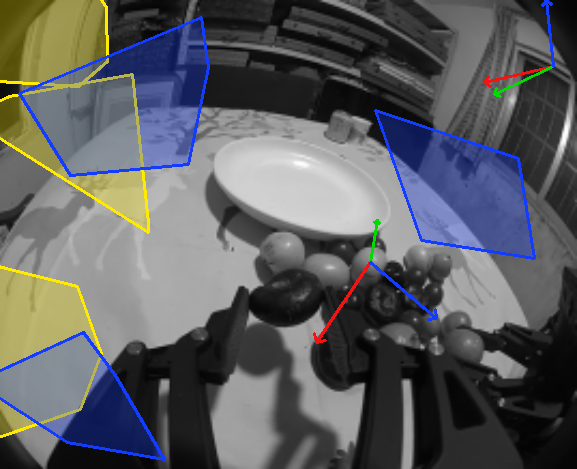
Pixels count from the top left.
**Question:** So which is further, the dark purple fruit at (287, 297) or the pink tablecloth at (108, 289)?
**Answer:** the pink tablecloth

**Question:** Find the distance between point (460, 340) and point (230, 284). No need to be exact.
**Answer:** 207 mm

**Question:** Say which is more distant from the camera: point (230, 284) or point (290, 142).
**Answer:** point (290, 142)

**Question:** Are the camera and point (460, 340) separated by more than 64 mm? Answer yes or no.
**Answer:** yes

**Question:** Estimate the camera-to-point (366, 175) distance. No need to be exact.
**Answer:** 358 mm

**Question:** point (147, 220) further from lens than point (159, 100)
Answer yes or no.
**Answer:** no

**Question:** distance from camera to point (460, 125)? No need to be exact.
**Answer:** 1085 mm

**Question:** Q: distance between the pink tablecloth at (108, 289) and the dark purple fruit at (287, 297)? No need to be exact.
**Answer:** 154 mm

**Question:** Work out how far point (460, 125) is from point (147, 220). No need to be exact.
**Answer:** 1863 mm

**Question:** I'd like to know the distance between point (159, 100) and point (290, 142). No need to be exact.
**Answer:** 1181 mm

